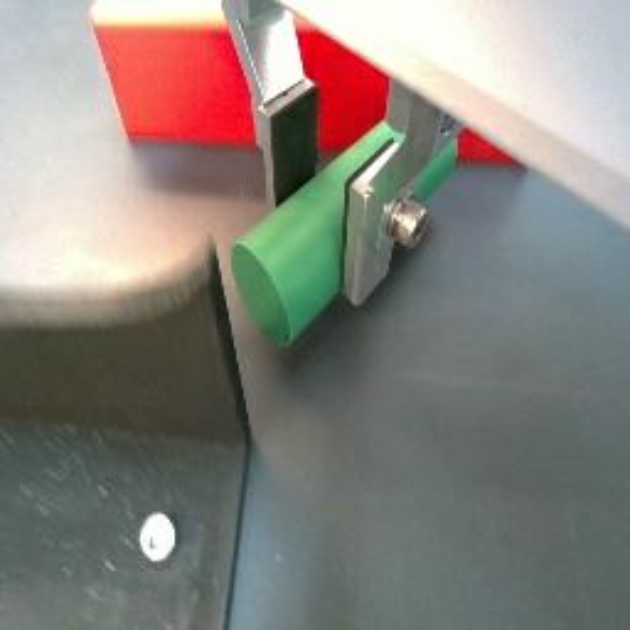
From where this photo was taken, how far away is the surface at (151, 483)? Answer: 12.5 cm
How far does the surface at (141, 55) lie from the point of view of this shot? Answer: 18.8 cm
is the surface at (303, 190) closer than 9 cm to the camera Answer: no
